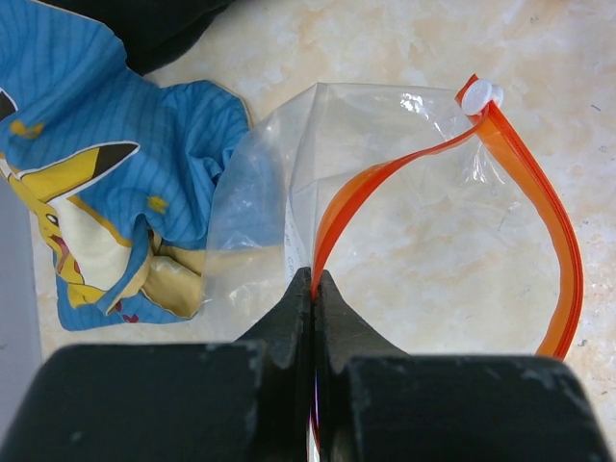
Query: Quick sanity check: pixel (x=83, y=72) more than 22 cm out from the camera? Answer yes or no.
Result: Yes.
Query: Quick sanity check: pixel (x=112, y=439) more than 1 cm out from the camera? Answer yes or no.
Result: Yes.
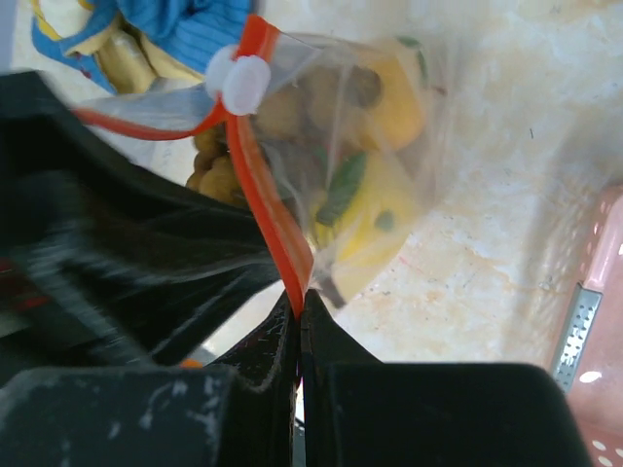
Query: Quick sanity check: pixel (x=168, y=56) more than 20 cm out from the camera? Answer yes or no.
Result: Yes.
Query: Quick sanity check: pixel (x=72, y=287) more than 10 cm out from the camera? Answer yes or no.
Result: No.
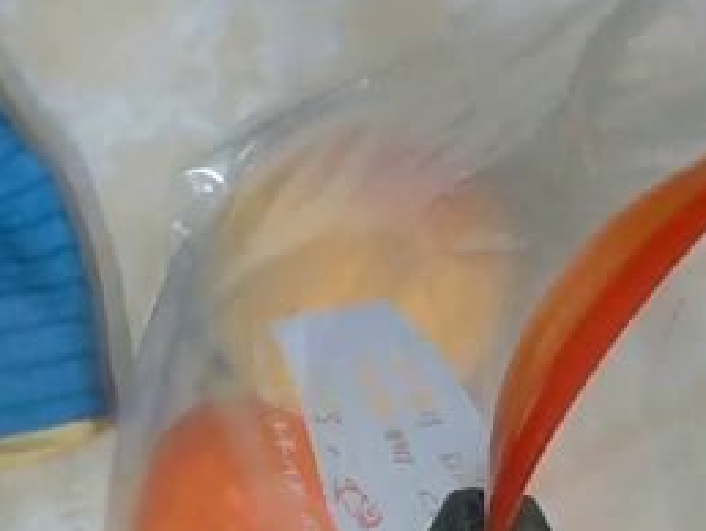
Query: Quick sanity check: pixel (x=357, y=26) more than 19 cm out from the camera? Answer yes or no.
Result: Yes.
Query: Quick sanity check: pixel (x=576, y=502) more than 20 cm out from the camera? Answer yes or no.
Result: Yes.
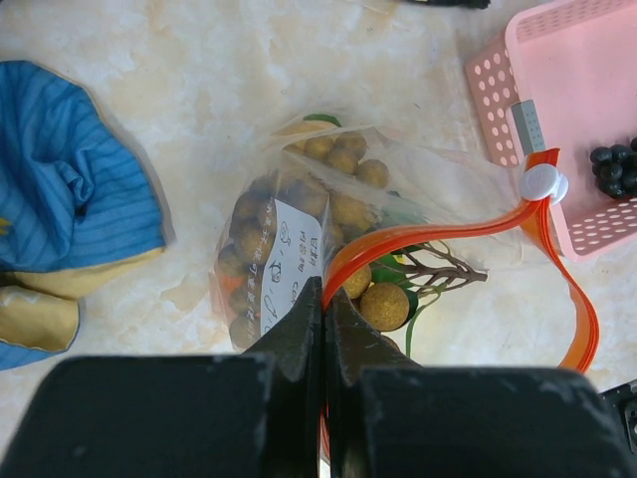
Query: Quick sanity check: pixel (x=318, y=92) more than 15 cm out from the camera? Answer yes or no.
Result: Yes.
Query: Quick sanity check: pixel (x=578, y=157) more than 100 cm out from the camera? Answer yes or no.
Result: No.
